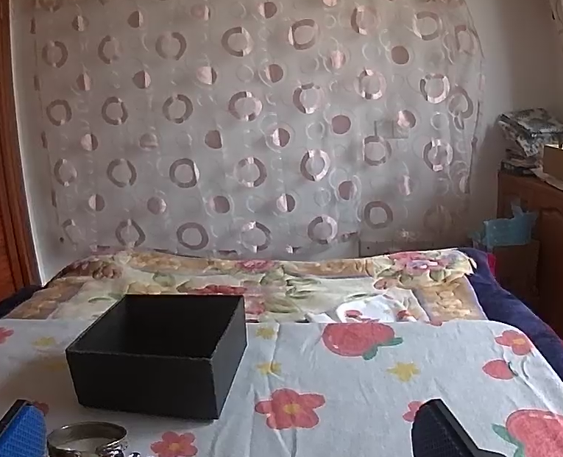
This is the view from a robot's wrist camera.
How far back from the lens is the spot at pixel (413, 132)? around 2.13 meters
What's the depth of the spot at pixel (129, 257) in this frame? around 1.53 meters
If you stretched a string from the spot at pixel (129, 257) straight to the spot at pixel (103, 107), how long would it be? around 1.02 meters
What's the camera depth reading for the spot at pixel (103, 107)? around 2.14 meters
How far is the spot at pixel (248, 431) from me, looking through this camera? around 0.32 meters
